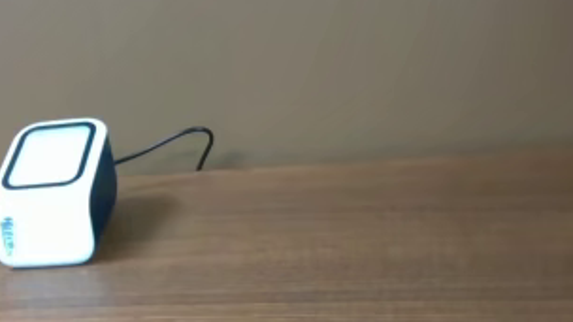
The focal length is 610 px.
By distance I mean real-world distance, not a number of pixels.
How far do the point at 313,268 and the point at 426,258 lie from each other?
3.31 inches

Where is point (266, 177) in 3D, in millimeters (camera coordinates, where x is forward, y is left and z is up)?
(615, 21, -17)

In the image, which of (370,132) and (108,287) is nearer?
(108,287)

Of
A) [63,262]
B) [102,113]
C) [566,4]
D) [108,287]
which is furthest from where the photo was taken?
[102,113]

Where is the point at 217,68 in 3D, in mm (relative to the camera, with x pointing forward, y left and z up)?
(619, 70, 93)

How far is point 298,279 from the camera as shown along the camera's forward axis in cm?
44.7

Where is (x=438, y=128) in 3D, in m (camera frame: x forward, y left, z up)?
(0.635, -0.153, 0.032)

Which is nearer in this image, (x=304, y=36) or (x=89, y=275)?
(x=89, y=275)

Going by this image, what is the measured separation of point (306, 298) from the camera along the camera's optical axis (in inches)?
16.80

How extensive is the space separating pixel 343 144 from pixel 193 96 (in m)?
0.16

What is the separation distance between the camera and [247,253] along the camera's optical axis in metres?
0.49

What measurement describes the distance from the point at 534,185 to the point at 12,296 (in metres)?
0.45

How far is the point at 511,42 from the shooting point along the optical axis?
59.8 cm

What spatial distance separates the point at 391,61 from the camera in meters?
0.61

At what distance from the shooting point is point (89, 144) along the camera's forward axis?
52.4 cm

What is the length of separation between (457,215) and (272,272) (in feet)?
0.54

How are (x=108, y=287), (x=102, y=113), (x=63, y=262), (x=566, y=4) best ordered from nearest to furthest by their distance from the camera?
(x=108, y=287) < (x=63, y=262) < (x=566, y=4) < (x=102, y=113)

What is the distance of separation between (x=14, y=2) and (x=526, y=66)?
0.51m

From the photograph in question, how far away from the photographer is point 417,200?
1.774 ft

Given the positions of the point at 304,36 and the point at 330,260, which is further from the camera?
the point at 304,36

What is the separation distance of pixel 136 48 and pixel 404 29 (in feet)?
0.87

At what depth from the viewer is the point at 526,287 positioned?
1.364 ft

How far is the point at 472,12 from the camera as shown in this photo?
0.59 metres
